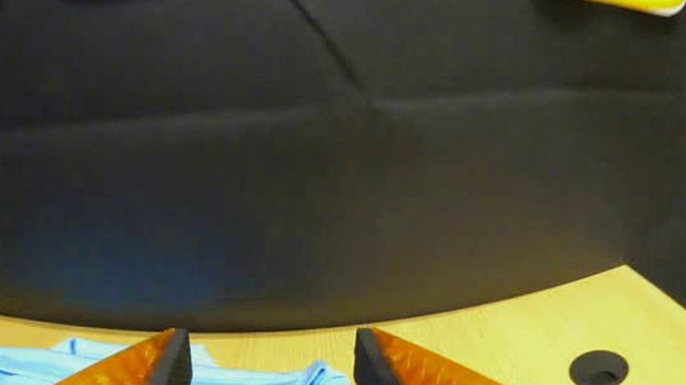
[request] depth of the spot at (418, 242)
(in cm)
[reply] The camera is 27.5 cm from the spot at (418, 242).
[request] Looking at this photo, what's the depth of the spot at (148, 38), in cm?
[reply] The camera is 17.6 cm from the spot at (148, 38).
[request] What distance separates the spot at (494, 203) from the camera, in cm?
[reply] Around 26.6 cm.
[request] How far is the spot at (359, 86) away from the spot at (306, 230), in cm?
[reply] About 10.7 cm.
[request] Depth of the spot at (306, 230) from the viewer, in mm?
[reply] Maybe 255 mm.
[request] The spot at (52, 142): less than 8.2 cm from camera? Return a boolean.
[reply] false
